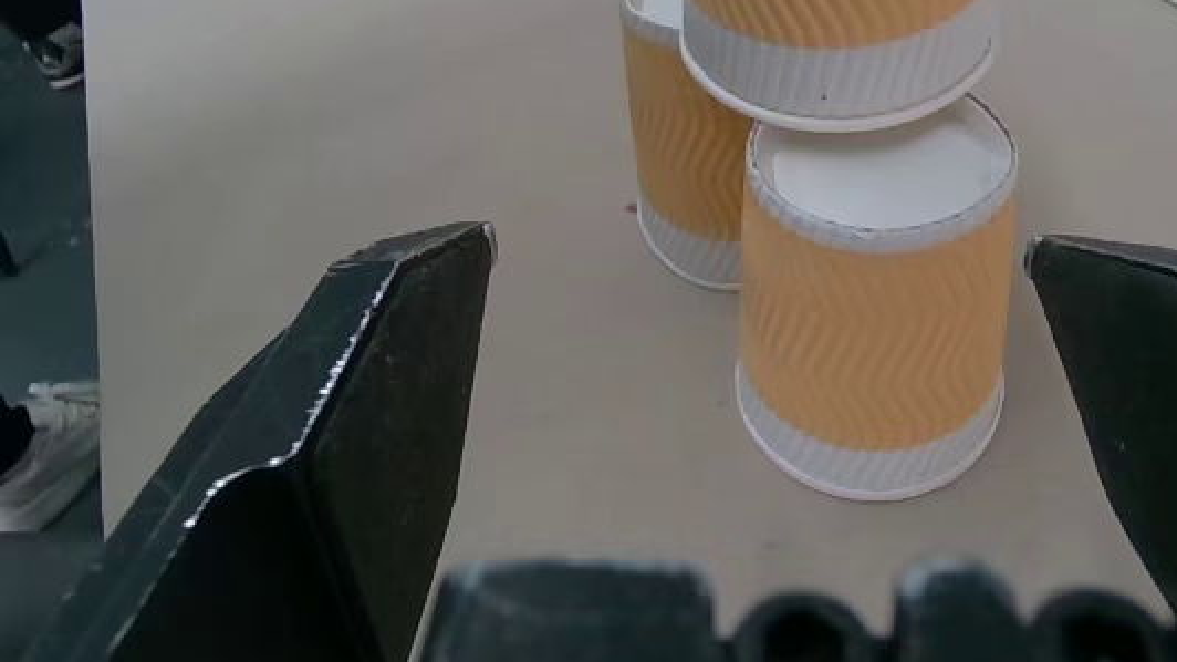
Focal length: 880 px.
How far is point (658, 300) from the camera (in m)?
0.260
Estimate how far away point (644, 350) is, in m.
0.247
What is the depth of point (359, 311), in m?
0.070
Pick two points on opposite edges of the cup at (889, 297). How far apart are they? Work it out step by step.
True size ≈ 5.5 cm
Edge pixels: (745, 292), (1008, 302)
Apparent size = √((1008 - 745)² + (302 - 292)²) = 263 px
